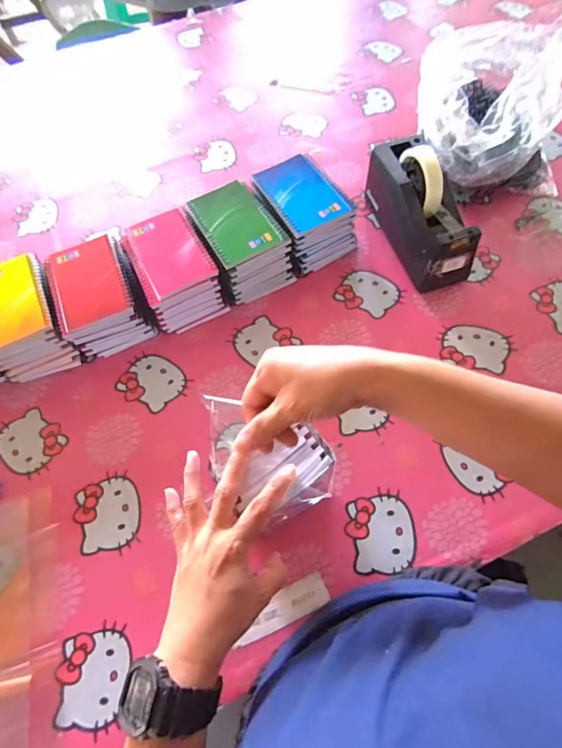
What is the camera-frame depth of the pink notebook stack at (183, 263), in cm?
56.2
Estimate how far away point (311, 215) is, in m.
0.546
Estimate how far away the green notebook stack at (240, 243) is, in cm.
57.3
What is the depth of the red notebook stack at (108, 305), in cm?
54.8
